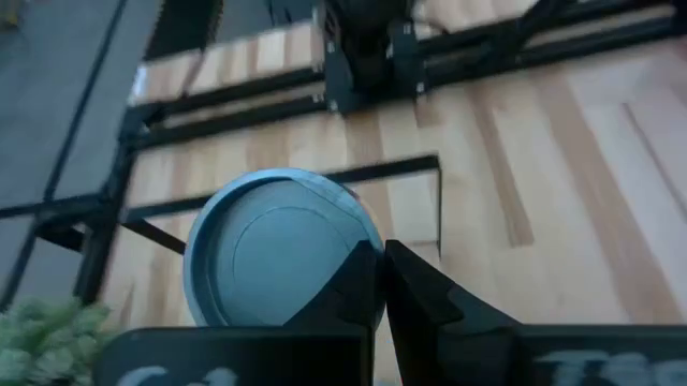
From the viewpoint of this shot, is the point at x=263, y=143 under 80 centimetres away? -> yes
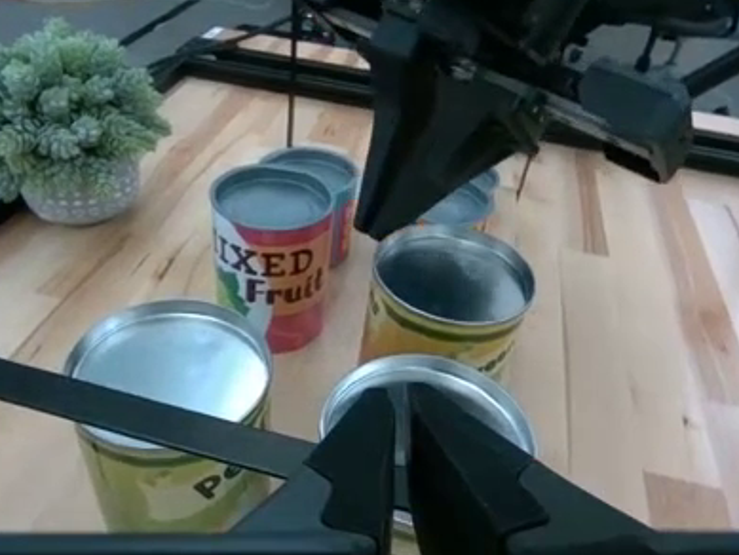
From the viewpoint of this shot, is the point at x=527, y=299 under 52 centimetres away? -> yes
